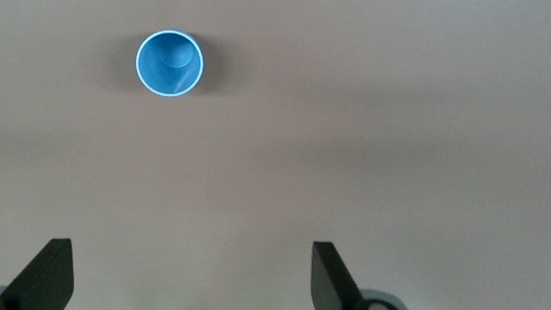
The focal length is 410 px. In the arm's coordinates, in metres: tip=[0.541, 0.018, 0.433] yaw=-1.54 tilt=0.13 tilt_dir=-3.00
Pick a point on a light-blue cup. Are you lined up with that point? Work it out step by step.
Light-blue cup: at (170, 58)
Going straight down, the gripper lands at: (208, 70)
Gap right in the picture ~ -0.052 m
Gap up in the picture ~ 0.020 m
Picture right, in the arm's axes = (cos(yaw), sin(yaw)) = (cos(-1.54), sin(-1.54)) = (0.031, -1.000)
Picture up, in the arm's axes = (-sin(yaw), cos(yaw)) = (1.000, 0.031)
Move = gap right * picture right + gap up * picture up = -0.052 * (0.031, -1.000) + 0.020 * (1.000, 0.031) = (0.018, 0.053) m
New position = tip + move = (0.541, 0.018) + (0.018, 0.053) = (0.559, 0.071) m
Length of the move = sqrt(0.018**2 + 0.053**2) = 0.056 m
Lined up (within 0.02 m)? 0.056 >= 0.02, so no
